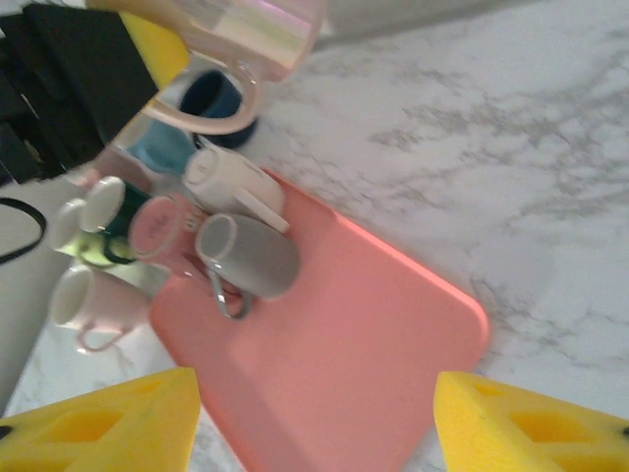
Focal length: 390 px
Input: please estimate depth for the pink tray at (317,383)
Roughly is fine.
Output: I'd say 39 cm.
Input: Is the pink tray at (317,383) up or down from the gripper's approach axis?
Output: The gripper should go down.
